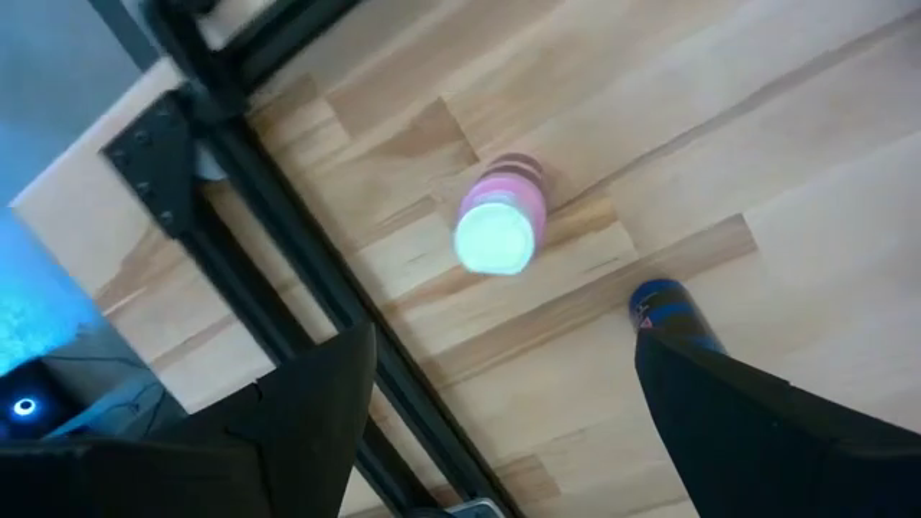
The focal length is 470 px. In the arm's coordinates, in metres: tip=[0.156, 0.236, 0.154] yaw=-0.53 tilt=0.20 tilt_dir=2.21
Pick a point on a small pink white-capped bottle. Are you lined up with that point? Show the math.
Small pink white-capped bottle: at (504, 206)
Spot straight below the gripper: (523, 280)
Gap right in the image: about -0.007 m
Gap up in the image: about 0.026 m
Image right, in the arm's axes = (cos(yaw), sin(yaw)) = (cos(-0.53), sin(-0.53)) = (0.863, -0.506)
Image up, in the arm's axes = (-sin(yaw), cos(yaw)) = (0.506, 0.863)
Move = gap right * image right + gap up * image up = -0.007 * (0.863, -0.506) + 0.026 * (0.506, 0.863) = (0.007, 0.026) m
Goal = tip + move = (0.156, 0.236) + (0.007, 0.026) = (0.163, 0.262) m
Distance to move = sqrt(0.007^2 + 0.026^2) = 0.027 m
Lined up (within 0.02 m)? 0.027 >= 0.02, so no
